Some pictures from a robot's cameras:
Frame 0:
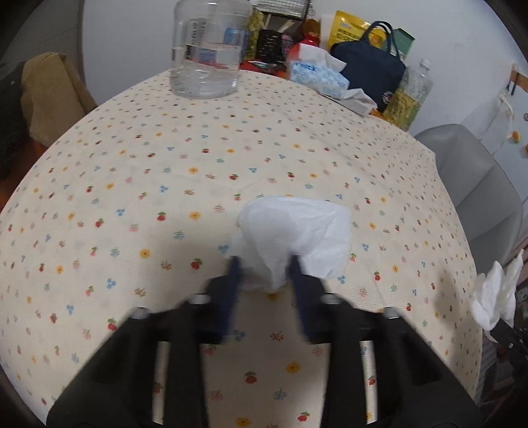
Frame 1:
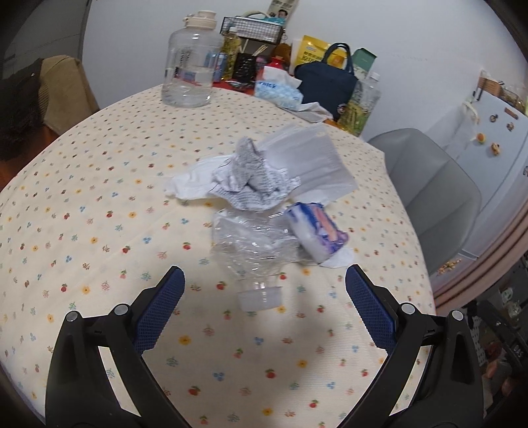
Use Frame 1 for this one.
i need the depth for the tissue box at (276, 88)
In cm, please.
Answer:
50.0 cm
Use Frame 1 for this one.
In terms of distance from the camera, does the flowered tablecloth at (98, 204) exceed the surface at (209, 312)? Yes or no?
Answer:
yes
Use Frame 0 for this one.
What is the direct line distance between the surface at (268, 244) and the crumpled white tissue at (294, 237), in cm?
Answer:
1.6 cm
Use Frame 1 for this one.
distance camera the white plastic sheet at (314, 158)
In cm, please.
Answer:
18.9 cm
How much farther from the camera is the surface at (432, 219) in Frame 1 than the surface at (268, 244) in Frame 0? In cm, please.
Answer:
34.7 cm
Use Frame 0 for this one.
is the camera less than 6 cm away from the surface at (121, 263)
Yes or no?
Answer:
no
